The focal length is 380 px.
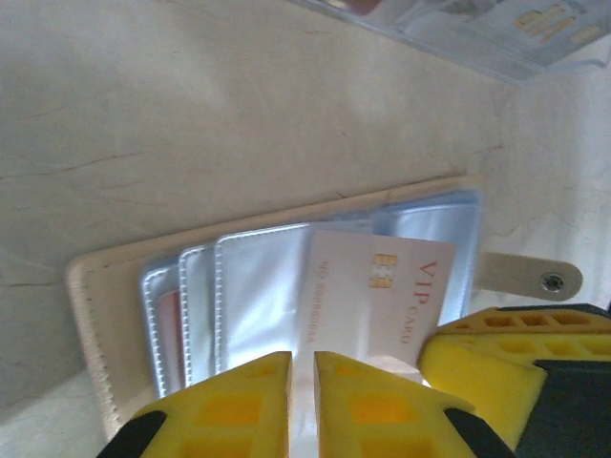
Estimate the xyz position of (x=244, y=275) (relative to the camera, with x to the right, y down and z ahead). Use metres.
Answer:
(-0.016, 0.013, 0.107)

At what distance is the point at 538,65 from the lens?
0.156m

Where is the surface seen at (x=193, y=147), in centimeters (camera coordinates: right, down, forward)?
(-2.7, -2.1, 9.4)

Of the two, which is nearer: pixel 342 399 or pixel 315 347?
pixel 342 399

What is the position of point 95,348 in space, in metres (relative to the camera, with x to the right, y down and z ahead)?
(-0.050, 0.029, 0.092)

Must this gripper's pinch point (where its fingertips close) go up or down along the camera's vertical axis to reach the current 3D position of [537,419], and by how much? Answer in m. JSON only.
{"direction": "down", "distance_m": 0.019}

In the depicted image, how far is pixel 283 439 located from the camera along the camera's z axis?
0.057 metres

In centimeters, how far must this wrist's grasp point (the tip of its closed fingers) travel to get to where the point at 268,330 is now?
2.6

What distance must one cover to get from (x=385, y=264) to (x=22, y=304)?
99 millimetres

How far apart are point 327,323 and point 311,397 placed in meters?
0.028

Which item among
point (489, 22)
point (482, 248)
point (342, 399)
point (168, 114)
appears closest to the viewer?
point (342, 399)

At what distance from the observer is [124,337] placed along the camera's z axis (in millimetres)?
95

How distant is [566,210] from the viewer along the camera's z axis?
24.5 centimetres

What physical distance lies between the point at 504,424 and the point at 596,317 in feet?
0.194

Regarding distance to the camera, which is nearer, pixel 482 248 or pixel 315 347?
pixel 315 347

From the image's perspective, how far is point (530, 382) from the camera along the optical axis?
105 mm

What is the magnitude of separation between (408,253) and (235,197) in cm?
6.0

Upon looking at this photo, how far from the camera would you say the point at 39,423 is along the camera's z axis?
8.8cm

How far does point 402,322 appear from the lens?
130 millimetres

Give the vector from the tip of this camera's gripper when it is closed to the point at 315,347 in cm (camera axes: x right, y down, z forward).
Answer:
(0.4, 0.4, 3.1)

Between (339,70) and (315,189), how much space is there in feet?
0.121

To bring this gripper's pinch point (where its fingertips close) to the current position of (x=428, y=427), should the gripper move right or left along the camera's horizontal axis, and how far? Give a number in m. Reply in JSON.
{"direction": "right", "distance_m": 0.019}

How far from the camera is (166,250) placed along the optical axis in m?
0.096

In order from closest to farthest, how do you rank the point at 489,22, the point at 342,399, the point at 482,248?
the point at 342,399 → the point at 489,22 → the point at 482,248

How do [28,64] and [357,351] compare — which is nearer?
[28,64]

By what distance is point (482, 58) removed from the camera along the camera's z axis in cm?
14.6

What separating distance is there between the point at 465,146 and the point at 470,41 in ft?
0.145
